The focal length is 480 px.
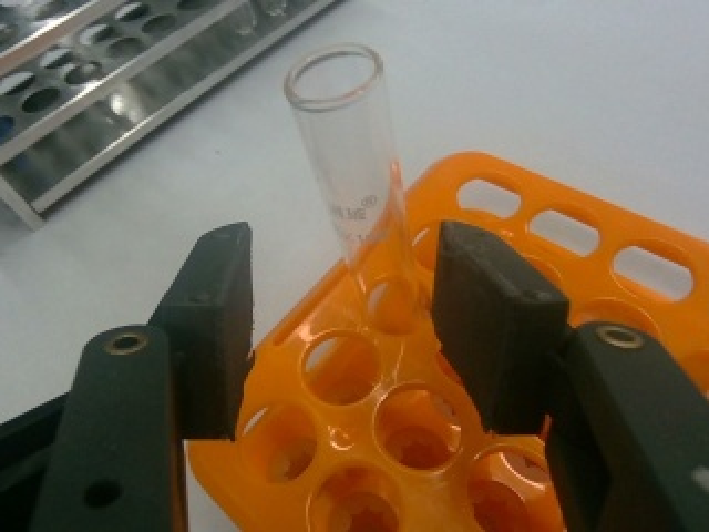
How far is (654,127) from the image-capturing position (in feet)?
0.72

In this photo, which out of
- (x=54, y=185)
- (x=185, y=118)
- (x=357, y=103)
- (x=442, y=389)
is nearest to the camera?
(x=357, y=103)

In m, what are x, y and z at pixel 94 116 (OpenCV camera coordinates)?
(-0.124, -0.072, 0.218)

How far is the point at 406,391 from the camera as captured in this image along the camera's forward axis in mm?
112

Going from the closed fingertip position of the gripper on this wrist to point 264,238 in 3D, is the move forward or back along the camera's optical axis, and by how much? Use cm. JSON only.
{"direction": "forward", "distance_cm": 9.0}

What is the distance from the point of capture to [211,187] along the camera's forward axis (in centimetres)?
22.3

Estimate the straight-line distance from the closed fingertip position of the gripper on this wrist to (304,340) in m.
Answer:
0.02

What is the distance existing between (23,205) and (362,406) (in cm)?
19.0

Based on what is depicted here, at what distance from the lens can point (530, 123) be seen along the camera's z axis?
0.751 ft

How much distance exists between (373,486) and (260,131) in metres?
0.19

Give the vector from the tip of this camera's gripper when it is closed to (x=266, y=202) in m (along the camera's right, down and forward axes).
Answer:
(-0.038, -0.035, 0.102)

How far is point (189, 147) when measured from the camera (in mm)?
241

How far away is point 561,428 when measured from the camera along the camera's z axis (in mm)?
74

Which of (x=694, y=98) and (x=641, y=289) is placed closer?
(x=641, y=289)

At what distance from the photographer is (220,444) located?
0.11 meters

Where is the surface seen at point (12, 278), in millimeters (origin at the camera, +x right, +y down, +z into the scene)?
(-153, 6, 201)

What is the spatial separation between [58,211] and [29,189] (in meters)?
0.02

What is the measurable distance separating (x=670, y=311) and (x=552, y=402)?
0.198ft

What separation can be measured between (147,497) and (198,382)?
1.14 inches

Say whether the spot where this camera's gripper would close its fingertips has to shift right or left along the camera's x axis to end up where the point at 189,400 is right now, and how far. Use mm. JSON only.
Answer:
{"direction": "left", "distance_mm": 25}

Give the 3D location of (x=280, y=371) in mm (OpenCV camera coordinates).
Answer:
(-18, 26, 116)

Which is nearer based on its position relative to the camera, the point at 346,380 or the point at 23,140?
the point at 346,380

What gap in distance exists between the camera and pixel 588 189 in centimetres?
20.4

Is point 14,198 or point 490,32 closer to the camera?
point 14,198

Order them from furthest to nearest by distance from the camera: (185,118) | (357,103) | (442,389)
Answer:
(185,118) > (442,389) > (357,103)

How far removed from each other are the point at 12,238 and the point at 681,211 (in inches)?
11.32

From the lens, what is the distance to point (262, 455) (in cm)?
10.7
